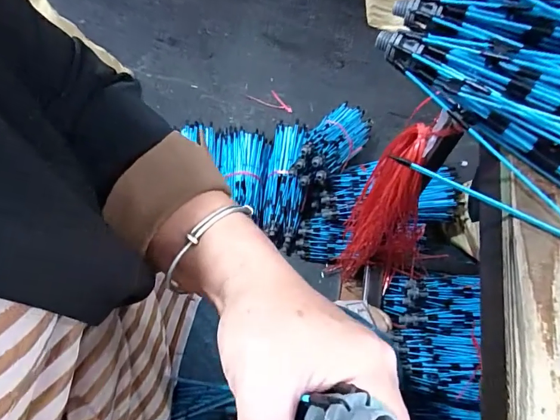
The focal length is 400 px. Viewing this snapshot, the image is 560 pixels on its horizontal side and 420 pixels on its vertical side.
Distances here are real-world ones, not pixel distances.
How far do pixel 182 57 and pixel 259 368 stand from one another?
62.51 inches

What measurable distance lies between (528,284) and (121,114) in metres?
0.273

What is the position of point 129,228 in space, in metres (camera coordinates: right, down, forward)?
(-0.077, 0.009, 0.207)

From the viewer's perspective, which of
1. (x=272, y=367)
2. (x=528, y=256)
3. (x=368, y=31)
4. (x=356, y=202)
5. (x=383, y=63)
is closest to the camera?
(x=272, y=367)

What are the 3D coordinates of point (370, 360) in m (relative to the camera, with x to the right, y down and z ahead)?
(0.036, 0.060, 0.158)

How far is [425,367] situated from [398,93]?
805 mm

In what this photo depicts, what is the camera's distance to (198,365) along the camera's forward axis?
0.352 m

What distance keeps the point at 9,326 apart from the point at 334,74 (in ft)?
4.308

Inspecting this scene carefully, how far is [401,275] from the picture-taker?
87.8cm

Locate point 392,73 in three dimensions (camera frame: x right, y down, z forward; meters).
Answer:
(0.337, -0.409, 1.216)

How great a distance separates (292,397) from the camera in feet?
0.491

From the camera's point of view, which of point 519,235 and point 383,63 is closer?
point 519,235

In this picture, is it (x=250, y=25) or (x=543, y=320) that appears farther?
(x=250, y=25)

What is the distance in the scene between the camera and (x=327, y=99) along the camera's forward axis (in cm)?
131.8

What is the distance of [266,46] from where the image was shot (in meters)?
1.460

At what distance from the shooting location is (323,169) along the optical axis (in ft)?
3.138

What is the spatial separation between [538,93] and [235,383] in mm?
260

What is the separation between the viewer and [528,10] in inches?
11.16

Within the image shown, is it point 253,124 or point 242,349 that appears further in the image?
point 253,124

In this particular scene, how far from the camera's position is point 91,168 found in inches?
8.55

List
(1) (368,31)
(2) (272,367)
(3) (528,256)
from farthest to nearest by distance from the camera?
(1) (368,31) → (3) (528,256) → (2) (272,367)

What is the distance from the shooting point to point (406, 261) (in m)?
0.870

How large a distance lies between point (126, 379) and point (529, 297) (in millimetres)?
269
